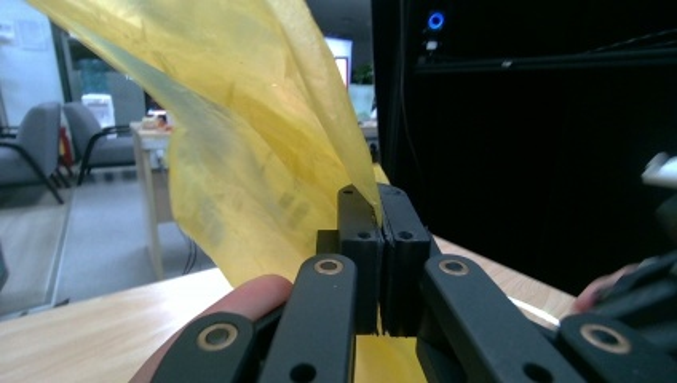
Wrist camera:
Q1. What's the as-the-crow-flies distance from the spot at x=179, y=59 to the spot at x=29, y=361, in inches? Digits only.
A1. 17.1

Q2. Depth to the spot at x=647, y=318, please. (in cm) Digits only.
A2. 17.1

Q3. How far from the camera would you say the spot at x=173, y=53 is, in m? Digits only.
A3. 0.129

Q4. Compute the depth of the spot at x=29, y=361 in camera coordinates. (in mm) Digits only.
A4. 372

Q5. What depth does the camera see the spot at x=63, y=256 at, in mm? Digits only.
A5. 1896

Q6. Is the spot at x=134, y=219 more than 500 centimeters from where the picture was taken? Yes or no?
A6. No.

